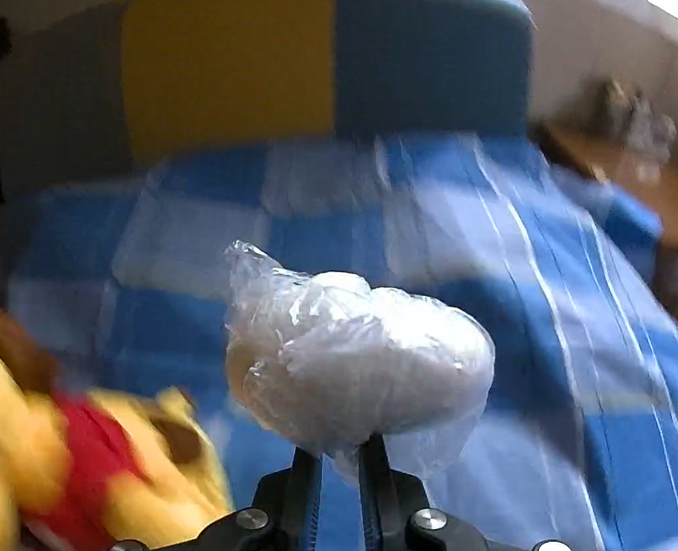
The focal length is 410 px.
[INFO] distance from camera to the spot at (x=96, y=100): 63.1 centimeters
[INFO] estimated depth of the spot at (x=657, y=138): 90.9 centimeters
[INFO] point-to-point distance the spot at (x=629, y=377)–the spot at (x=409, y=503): 43.4 centimeters
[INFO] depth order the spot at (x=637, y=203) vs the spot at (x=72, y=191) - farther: The spot at (x=637, y=203)
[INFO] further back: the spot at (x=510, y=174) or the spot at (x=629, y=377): The spot at (x=510, y=174)
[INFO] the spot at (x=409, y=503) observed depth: 7.6 centimeters
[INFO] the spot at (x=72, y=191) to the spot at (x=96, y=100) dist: 23.9 centimeters
